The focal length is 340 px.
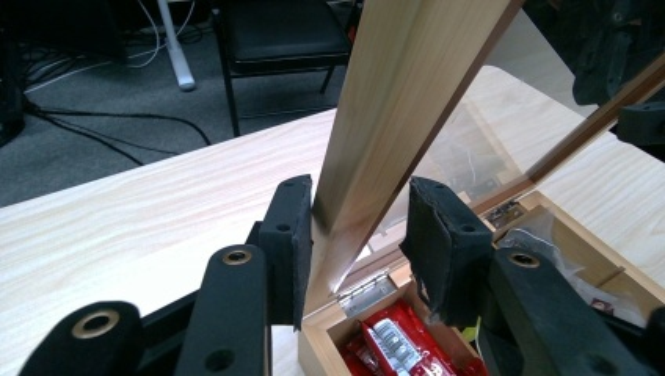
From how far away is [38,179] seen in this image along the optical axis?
45.49 inches

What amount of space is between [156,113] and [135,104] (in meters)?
0.122

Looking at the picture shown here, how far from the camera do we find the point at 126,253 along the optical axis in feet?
0.989

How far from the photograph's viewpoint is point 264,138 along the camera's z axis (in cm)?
42.1

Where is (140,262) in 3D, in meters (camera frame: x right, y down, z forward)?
(-0.167, 0.066, 0.296)

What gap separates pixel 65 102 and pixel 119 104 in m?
0.227

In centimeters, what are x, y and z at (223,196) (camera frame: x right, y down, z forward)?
(-11.2, 1.0, 35.4)

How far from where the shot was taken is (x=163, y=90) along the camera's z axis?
61.10 inches

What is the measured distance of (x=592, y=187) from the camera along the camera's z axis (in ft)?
1.320

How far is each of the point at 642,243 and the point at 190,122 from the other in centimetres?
143.2

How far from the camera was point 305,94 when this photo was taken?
1607mm

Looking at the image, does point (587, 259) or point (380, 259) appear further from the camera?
point (587, 259)

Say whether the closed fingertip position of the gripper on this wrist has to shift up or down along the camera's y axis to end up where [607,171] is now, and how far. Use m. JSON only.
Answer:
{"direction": "up", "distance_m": 0.026}

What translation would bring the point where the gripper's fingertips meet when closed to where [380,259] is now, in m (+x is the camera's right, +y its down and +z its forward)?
(0.021, 0.040, 0.107)

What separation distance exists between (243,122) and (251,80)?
13.20 inches

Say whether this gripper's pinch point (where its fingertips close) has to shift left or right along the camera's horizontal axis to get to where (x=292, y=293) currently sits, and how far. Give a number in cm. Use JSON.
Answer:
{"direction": "left", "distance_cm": 1.9}

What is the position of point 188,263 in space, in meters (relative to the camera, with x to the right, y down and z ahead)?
(-0.125, 0.068, 0.299)

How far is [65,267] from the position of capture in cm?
28.8

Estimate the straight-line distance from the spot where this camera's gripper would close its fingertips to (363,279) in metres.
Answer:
0.119

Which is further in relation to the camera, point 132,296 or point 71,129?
point 71,129

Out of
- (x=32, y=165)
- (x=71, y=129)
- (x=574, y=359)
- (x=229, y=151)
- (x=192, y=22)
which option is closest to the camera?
(x=574, y=359)

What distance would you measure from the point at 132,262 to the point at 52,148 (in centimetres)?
130.9

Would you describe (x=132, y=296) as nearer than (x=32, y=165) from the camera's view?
Yes

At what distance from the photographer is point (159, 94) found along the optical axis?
5.006 ft

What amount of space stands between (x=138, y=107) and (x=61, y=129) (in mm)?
290

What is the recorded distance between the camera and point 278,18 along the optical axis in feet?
3.759

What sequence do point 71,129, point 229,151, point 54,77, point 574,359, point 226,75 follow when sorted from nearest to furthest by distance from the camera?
point 574,359, point 229,151, point 226,75, point 71,129, point 54,77
